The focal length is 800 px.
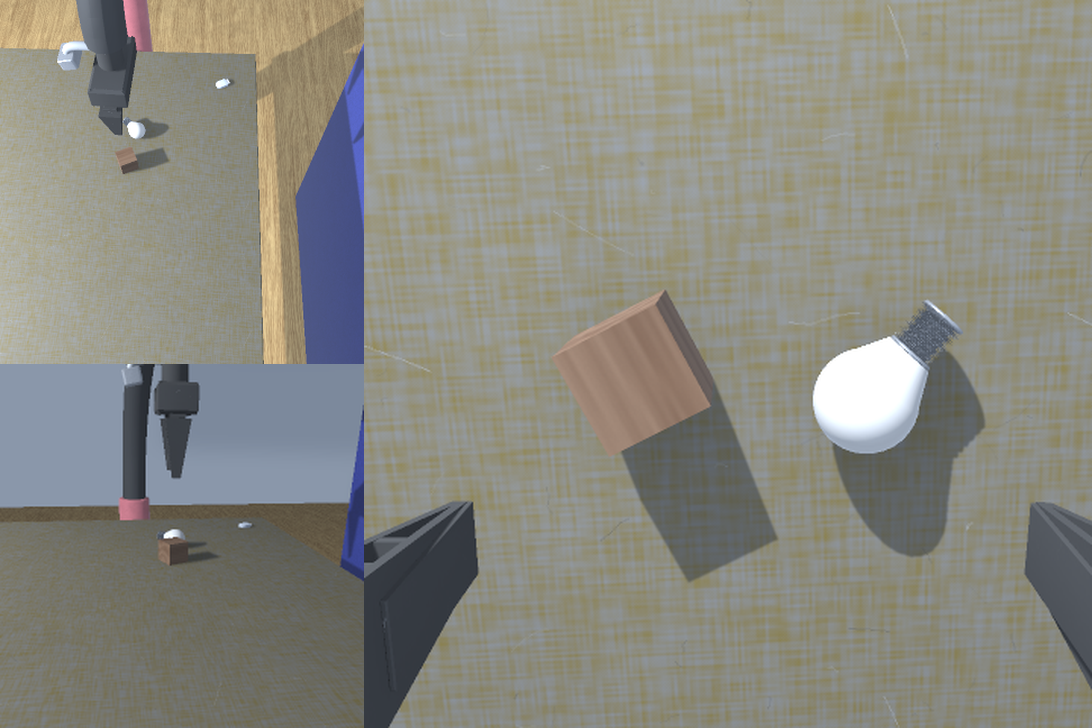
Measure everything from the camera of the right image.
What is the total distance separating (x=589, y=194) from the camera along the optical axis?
0.27 m

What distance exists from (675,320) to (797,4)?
0.11 m

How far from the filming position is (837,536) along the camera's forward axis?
0.29m

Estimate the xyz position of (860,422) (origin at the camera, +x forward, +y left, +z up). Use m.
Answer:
(0.249, -0.041, -0.018)

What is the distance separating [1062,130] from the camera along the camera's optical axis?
0.861 feet

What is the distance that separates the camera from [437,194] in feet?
0.88

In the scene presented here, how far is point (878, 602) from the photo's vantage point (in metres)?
0.30

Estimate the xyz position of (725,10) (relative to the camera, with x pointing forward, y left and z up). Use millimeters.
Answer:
(255, 1, 113)

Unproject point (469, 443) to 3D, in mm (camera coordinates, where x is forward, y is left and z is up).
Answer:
(287, 91, -28)

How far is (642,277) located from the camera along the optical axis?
0.899 ft

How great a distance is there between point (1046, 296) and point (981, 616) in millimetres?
123

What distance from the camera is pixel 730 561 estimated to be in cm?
29.7

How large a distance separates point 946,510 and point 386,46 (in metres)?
0.24

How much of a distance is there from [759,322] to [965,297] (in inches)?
2.84

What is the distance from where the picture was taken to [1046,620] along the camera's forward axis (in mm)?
301

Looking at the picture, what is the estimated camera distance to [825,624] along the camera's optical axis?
0.30 metres
